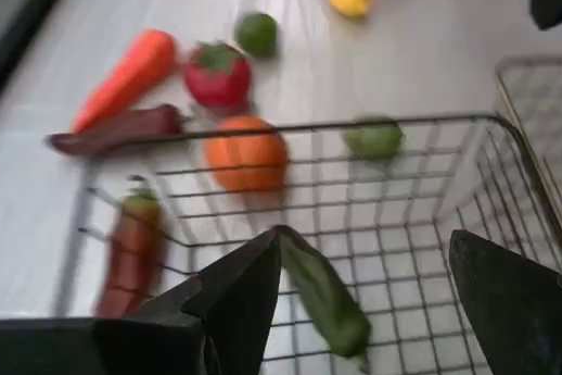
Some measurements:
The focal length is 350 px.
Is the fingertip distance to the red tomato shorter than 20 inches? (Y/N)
Y

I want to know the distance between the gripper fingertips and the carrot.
approximately 14.5 inches

